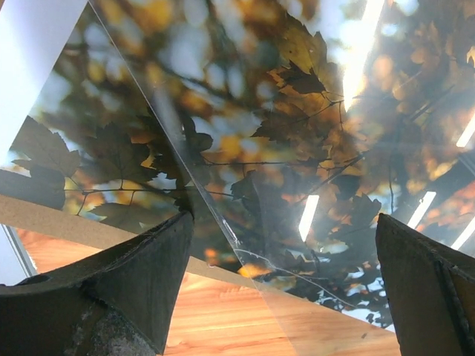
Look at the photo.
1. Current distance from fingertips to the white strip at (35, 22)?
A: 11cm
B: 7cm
A
